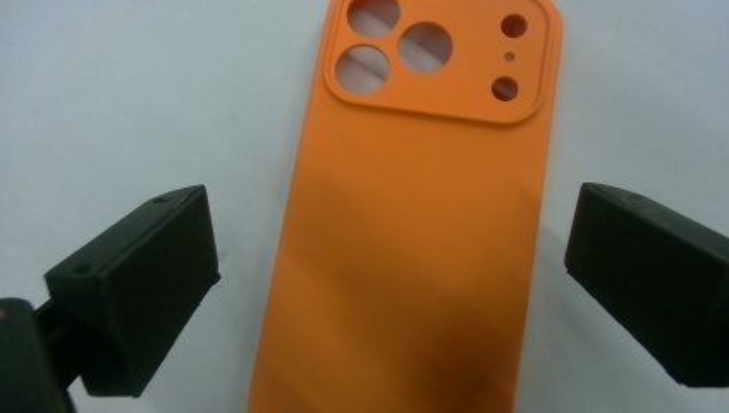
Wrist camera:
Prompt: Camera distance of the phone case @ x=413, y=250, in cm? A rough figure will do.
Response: 11 cm

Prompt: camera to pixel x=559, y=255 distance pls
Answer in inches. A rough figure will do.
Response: 5 in

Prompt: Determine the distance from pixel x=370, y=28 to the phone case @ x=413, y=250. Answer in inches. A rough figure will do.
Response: 3 in

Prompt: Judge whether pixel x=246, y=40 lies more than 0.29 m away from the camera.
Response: no

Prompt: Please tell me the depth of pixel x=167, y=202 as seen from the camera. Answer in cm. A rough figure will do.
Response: 8 cm

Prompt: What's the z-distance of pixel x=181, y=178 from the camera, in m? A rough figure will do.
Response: 0.13 m

